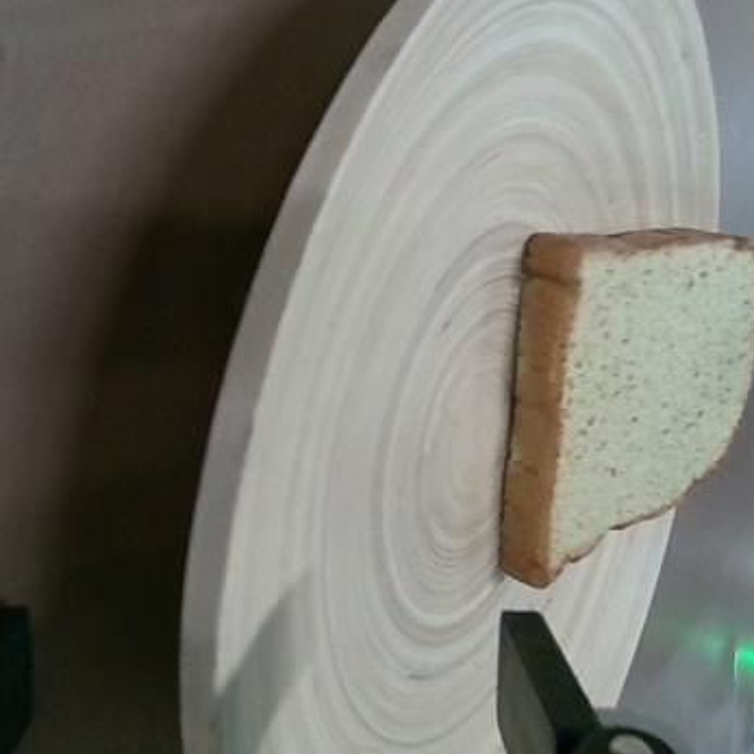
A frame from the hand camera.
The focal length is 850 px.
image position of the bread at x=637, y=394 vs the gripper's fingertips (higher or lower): Higher.
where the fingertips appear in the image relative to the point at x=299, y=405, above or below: Below.
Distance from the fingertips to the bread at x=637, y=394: 179 mm.
